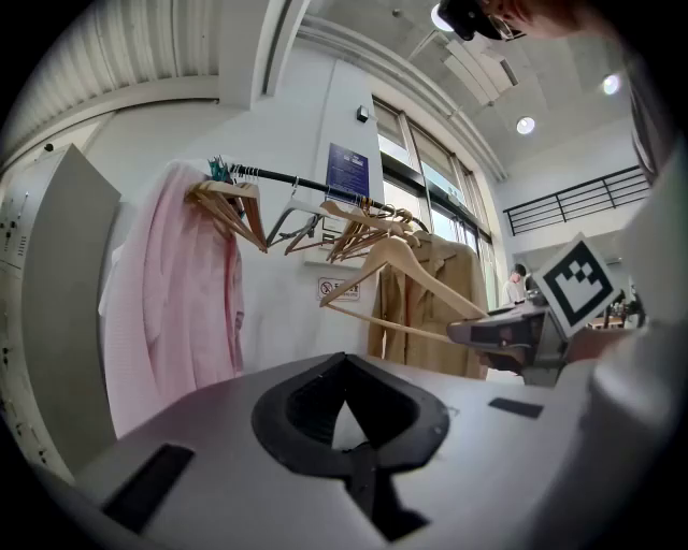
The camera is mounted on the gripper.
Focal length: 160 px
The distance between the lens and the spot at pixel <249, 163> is 28 in.
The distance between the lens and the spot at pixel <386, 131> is 88 in.
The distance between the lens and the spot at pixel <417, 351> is 22 in.
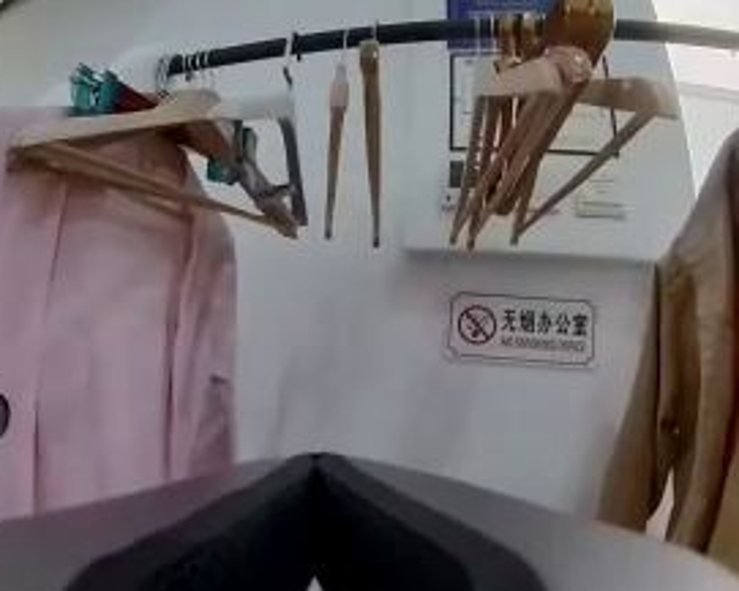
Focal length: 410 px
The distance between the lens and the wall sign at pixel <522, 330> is 28 in.
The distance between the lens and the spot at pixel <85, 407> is 15 in.
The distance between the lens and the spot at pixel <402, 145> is 30 in.
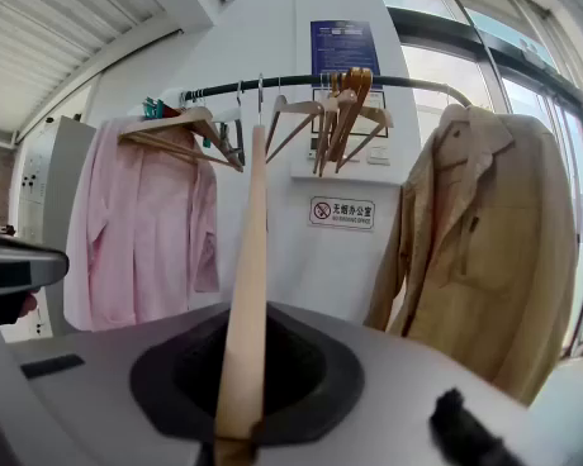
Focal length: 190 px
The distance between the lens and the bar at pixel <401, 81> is 16 in.
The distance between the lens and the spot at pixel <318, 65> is 27 in.
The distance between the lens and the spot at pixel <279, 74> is 29 in.
